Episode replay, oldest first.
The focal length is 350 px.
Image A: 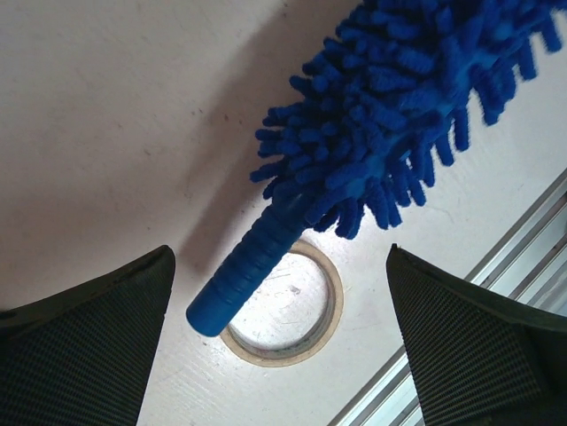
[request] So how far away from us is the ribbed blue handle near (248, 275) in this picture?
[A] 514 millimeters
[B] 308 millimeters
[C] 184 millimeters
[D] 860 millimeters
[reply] [C] 184 millimeters
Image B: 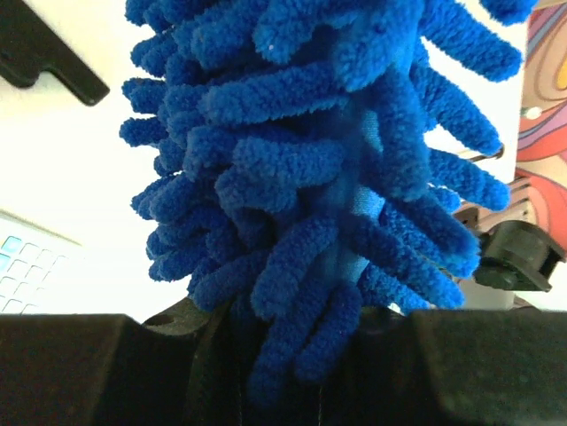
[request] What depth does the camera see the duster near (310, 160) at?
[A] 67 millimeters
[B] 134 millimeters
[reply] [A] 67 millimeters
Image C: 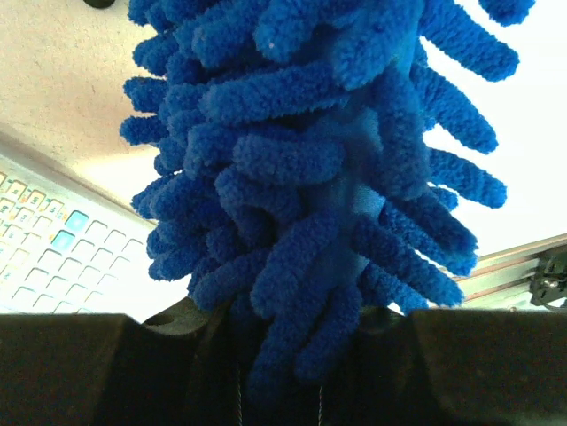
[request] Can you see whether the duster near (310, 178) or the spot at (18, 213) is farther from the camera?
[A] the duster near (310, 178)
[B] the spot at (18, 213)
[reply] [B] the spot at (18, 213)
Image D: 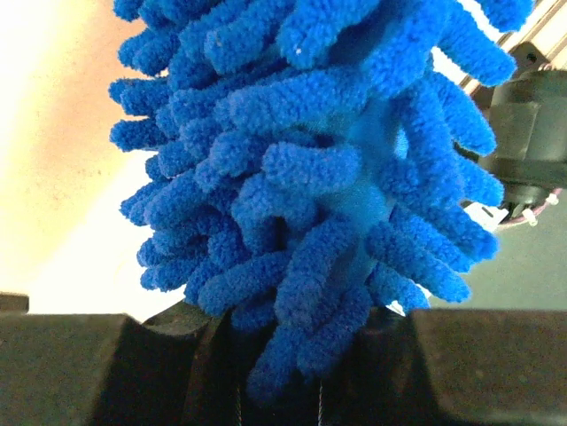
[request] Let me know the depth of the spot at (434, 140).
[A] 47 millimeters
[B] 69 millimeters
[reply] [B] 69 millimeters
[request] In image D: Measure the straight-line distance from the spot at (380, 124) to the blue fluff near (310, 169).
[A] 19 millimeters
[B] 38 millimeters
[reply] [A] 19 millimeters
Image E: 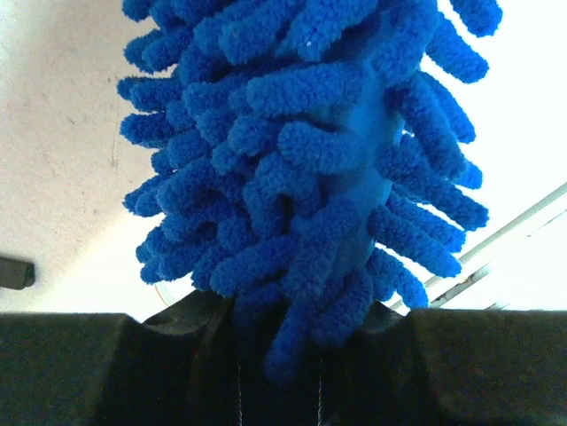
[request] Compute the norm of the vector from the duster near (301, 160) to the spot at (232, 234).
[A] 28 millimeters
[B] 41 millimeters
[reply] [A] 28 millimeters
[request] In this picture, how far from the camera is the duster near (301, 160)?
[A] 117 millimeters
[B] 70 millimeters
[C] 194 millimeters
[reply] [B] 70 millimeters
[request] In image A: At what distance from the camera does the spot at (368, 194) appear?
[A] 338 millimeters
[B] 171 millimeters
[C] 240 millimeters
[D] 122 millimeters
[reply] [B] 171 millimeters
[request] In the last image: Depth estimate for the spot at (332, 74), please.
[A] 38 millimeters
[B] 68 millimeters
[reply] [B] 68 millimeters
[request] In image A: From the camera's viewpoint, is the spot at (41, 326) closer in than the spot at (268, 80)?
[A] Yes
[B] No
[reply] [A] Yes
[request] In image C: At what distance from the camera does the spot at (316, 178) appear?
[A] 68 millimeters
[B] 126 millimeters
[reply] [A] 68 millimeters
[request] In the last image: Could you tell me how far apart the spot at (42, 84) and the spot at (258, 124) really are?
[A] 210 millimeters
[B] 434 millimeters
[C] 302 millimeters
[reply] [A] 210 millimeters
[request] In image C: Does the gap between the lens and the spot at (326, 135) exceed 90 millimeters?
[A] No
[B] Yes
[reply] [A] No
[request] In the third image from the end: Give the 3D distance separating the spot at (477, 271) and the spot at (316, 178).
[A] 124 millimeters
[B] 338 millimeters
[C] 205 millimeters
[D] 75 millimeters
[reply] [B] 338 millimeters
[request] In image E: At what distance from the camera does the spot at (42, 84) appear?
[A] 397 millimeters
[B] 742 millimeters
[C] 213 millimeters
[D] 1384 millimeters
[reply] [C] 213 millimeters
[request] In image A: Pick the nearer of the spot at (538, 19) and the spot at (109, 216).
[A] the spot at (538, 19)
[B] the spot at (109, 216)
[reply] [A] the spot at (538, 19)
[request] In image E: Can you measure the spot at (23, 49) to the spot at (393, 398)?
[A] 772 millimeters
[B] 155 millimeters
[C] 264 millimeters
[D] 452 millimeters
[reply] [C] 264 millimeters
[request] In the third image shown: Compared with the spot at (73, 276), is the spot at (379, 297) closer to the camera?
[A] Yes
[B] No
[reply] [A] Yes
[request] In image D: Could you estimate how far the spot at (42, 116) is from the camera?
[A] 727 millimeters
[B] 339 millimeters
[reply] [B] 339 millimeters
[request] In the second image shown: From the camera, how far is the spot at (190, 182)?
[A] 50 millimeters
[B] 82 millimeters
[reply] [B] 82 millimeters
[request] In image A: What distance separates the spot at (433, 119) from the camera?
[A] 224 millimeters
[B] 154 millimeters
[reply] [B] 154 millimeters
